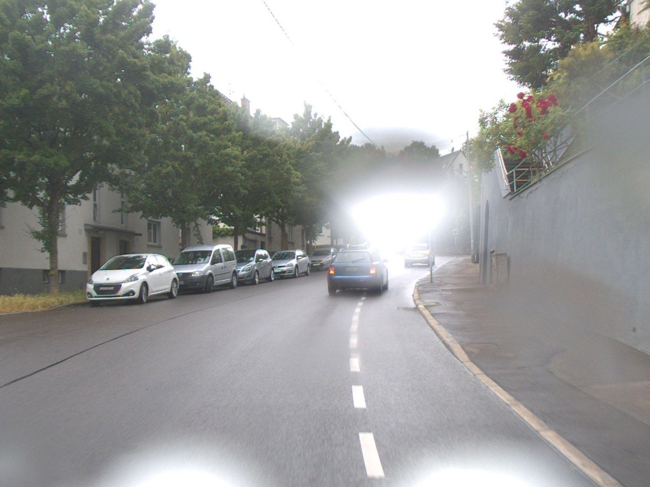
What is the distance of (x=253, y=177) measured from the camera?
37860 millimetres

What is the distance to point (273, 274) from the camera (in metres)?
34.6

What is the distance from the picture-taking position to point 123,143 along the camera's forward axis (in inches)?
956

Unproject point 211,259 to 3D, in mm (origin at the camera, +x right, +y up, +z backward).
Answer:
(-4377, -590, -26892)

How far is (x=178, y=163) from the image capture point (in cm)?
2885

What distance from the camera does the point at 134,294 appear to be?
20.5m

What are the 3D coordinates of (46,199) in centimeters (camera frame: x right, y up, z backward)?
(-926, 140, -2318)

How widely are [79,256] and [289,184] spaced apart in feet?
45.2

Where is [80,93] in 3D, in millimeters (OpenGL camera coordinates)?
(-6815, 4000, -19414)

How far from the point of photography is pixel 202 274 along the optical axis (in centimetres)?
2619

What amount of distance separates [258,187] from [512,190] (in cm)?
1969

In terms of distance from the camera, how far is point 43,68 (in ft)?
62.0

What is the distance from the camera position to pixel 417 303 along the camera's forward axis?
18504 millimetres

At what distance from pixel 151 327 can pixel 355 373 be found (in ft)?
17.2

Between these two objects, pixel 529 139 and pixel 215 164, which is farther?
pixel 215 164

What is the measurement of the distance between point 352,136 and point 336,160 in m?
10.6

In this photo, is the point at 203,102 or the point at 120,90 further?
the point at 203,102

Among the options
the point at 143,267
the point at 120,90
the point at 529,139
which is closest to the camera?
the point at 529,139

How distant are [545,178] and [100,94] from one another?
12.2 m

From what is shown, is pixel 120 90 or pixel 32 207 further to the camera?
pixel 32 207

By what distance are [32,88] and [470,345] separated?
14.3 m

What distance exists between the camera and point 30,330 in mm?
12472

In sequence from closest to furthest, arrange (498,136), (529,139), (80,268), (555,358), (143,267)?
(555,358) < (529,139) < (498,136) < (143,267) < (80,268)
